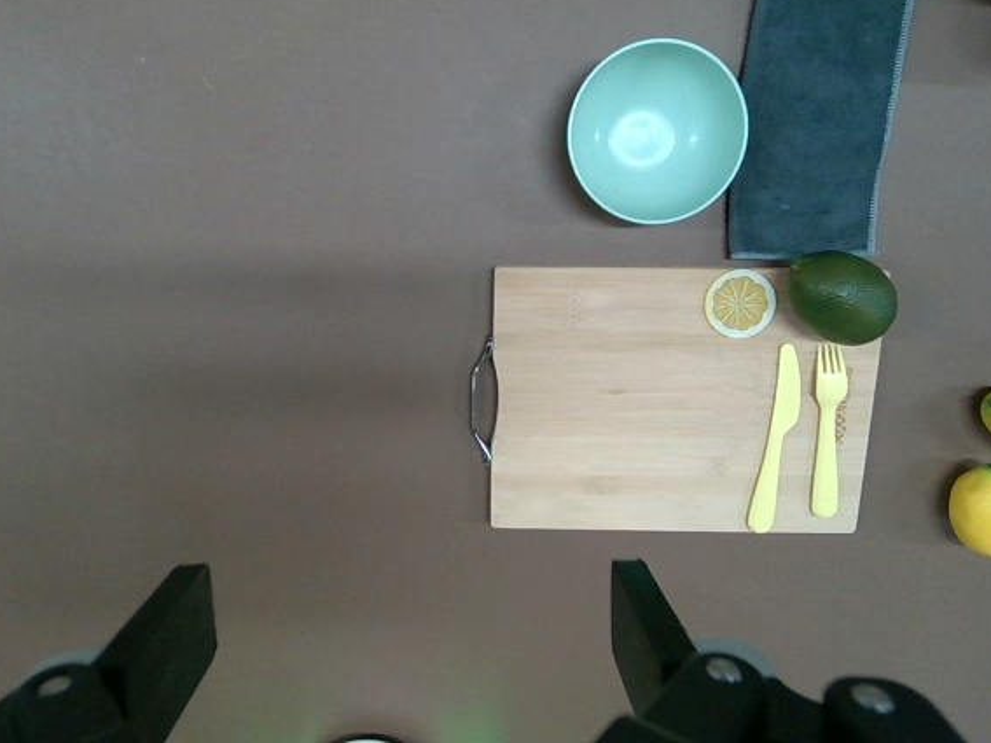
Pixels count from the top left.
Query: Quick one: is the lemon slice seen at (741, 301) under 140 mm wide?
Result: yes
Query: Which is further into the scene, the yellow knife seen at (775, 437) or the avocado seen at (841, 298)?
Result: The yellow knife is the farther one.
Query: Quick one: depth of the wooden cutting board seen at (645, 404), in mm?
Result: That's 585 mm.
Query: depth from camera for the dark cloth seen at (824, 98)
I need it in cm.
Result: Estimated at 53.8 cm.
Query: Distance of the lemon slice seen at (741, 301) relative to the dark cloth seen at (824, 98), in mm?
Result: The distance is about 173 mm.
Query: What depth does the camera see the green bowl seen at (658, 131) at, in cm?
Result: The green bowl seen at (658, 131) sits about 54.3 cm away.
